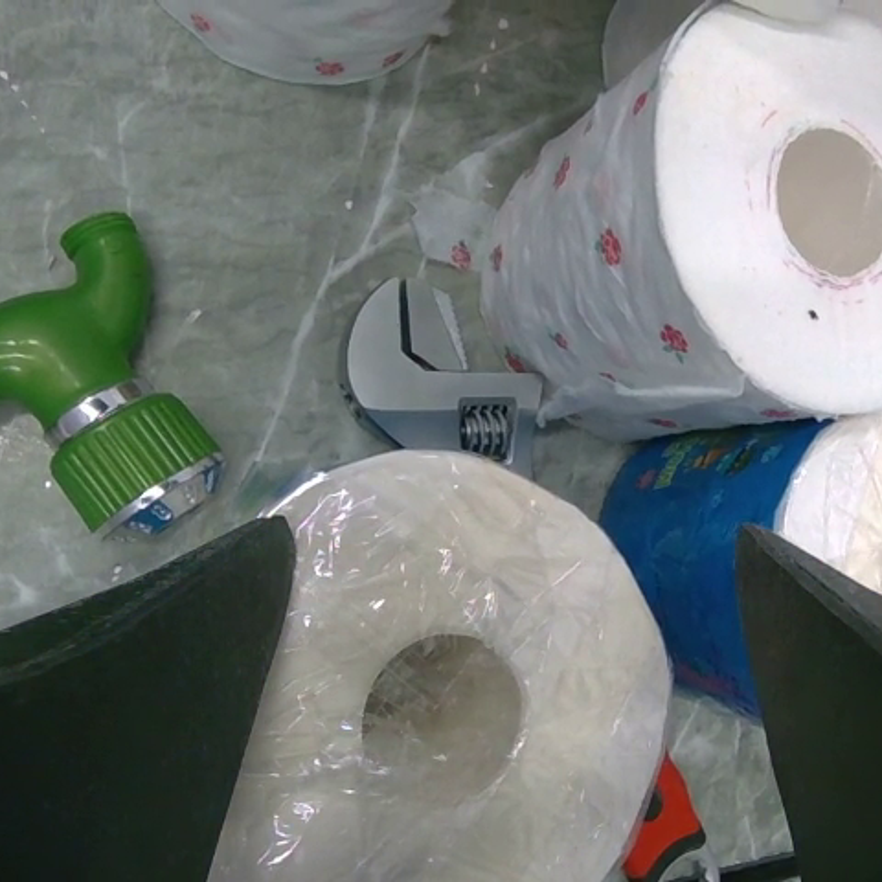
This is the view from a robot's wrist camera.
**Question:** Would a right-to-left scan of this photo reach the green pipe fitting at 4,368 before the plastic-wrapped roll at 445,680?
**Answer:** No

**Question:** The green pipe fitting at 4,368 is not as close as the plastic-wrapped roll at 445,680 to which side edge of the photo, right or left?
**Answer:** Right

